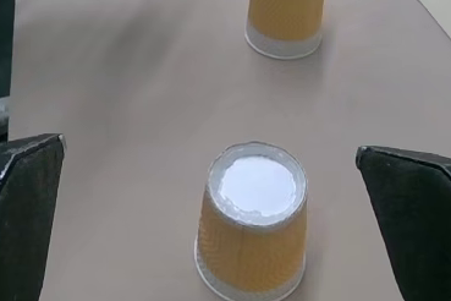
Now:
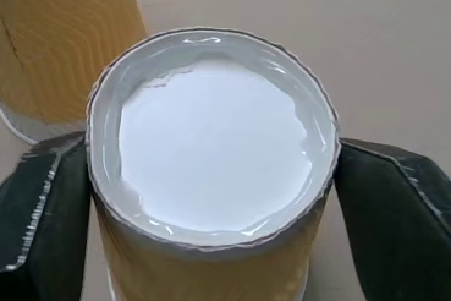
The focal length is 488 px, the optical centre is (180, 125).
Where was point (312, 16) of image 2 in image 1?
hidden
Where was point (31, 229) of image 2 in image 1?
on the gripper
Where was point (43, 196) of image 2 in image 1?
on the gripper
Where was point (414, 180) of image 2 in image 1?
on the gripper
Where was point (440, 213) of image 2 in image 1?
on the gripper
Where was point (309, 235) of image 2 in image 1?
on the gripper
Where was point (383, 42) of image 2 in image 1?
out of view
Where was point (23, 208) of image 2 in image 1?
on the gripper
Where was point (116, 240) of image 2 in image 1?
on the gripper
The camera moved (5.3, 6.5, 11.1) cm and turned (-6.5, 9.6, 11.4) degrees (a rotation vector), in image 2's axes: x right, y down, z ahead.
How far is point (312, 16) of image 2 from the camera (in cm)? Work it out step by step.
Same point in image 1: hidden, so can't triangulate
Depth by eye ~ 21.1 cm
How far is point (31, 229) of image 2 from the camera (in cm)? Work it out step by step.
Same point in image 1: it moves with the camera, so can't triangulate
Depth by eye ~ 6.5 cm
